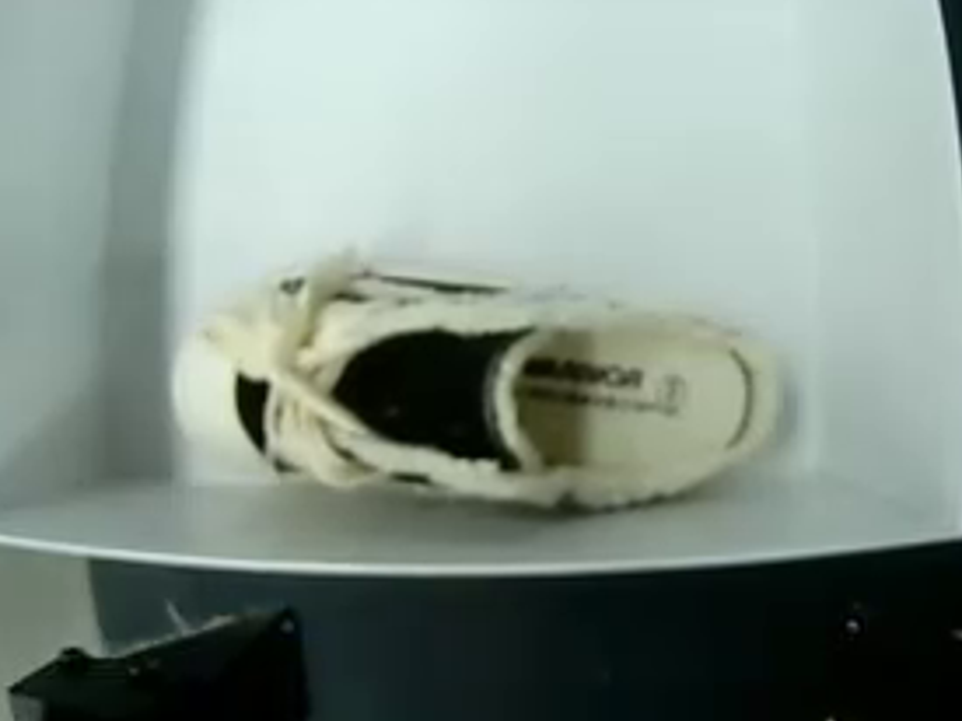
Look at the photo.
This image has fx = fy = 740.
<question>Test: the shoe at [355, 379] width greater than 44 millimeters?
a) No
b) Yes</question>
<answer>b) Yes</answer>
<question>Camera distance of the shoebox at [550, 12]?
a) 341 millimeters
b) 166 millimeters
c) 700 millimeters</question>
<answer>a) 341 millimeters</answer>
